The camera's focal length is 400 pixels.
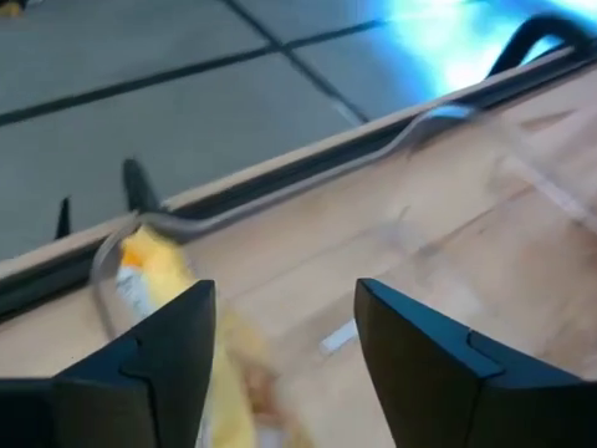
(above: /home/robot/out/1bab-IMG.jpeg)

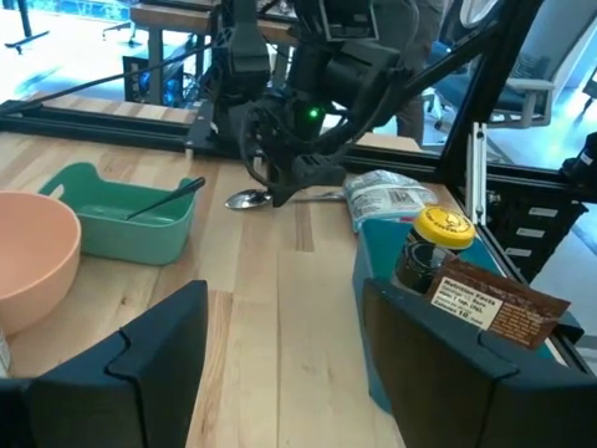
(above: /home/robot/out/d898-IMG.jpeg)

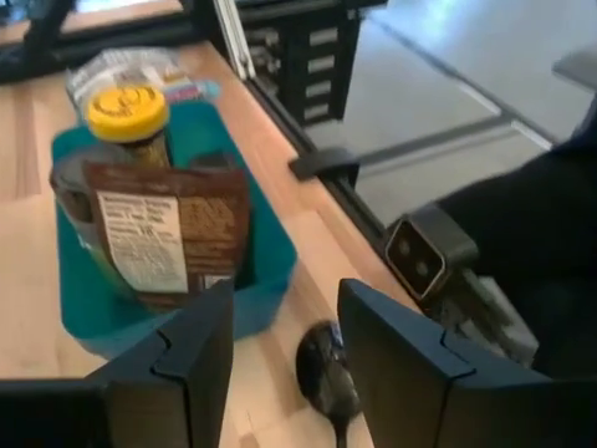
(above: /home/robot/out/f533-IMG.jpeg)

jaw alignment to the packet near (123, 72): left: 0.141 m, then up: 0.064 m
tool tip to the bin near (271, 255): 0.127 m
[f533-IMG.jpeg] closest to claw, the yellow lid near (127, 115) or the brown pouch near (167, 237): the brown pouch
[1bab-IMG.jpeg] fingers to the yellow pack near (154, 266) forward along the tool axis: 0.056 m
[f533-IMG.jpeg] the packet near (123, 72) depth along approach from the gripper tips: 0.328 m
